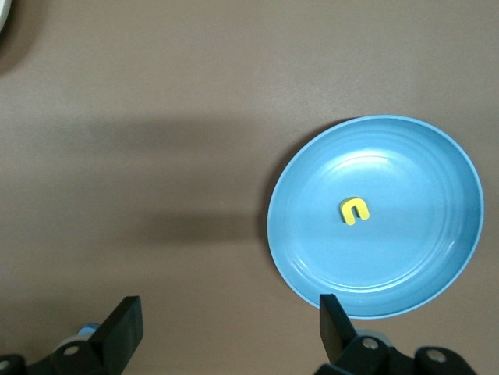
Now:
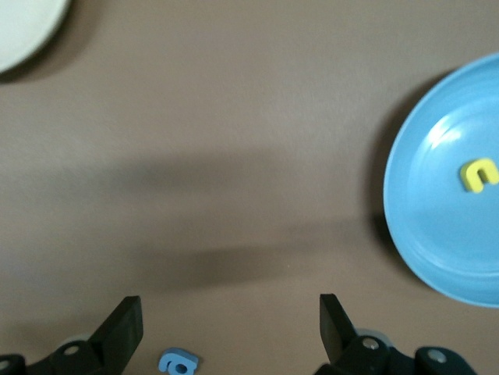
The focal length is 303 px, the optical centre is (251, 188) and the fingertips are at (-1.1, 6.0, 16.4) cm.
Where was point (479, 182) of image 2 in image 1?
[352, 216]
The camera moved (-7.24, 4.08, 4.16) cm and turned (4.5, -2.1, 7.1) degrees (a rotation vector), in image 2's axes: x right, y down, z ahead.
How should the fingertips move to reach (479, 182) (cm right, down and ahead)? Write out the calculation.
Match in image 1: (352, 216)
Lens distortion: small
Without the rotation = (352, 216) rotated by (-4.5, 2.1, -7.1) degrees = (370, 227)
Parallax in x = 370 - 479 = -109 px
Pixels from centre = 370 - 251 = 119 px
Depth = (focal length * move right - pixels from centre * move ahead) / parallax = (303 * (-7.24) - 119 * 4.16) / (-109) = (-2193.72 - 495.04) / (-109) = -2688.76 / (-109) = 24.7 cm
Right of the camera ~ 18.9 cm
Down from the camera ~ -0.5 cm
From the fingertips = (right, down, depth) - fingertips = (18.9, -0.5, 24.7) - (-1.1, 6.0, 16.4) = (20.0, -6.5, 8.3) cm
Between the fingers? no
